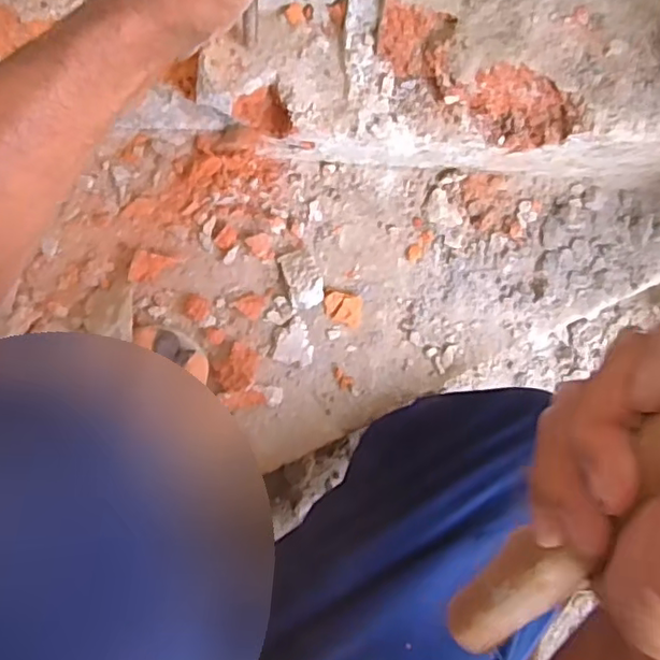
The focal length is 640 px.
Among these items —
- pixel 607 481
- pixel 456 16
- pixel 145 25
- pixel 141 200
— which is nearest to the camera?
pixel 607 481

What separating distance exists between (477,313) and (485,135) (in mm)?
180

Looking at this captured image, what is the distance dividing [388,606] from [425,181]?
37.7 centimetres

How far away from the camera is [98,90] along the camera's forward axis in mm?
313

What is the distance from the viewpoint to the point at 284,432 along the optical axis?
599 mm

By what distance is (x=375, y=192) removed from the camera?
0.610 m

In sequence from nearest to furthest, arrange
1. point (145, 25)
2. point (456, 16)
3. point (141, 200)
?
point (145, 25) → point (456, 16) → point (141, 200)

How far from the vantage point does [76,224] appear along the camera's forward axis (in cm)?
58.5

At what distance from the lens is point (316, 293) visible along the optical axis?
0.591 meters

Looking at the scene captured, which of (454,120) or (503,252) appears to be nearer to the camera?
(454,120)

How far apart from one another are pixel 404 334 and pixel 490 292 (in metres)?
0.097

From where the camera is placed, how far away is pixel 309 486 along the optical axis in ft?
2.476

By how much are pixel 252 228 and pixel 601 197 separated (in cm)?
35.4

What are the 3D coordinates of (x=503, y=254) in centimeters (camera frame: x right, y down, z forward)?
(17.3, -7.6, 63.1)

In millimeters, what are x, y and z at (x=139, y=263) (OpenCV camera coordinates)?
(-171, -60, 581)

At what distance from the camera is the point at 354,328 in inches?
24.05

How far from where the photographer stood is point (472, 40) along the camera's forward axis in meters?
0.469

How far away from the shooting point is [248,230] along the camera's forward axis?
1.972 feet

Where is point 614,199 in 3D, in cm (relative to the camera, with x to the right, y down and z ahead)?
(29.0, -13.3, 64.2)

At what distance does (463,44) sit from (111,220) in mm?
340

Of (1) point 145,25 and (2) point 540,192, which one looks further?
(2) point 540,192

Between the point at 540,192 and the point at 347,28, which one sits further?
the point at 540,192

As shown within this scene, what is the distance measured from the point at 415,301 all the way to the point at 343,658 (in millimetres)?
316
